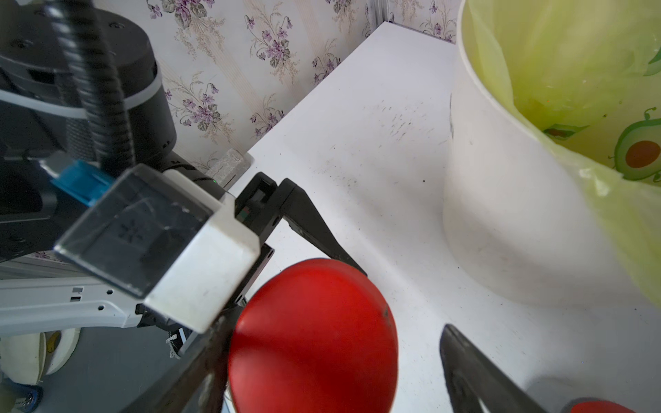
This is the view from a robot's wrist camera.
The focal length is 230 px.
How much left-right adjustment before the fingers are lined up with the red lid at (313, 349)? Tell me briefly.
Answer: Roughly 0.008m to the left.
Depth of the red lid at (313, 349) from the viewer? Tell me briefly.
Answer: Somewhere near 0.086m.
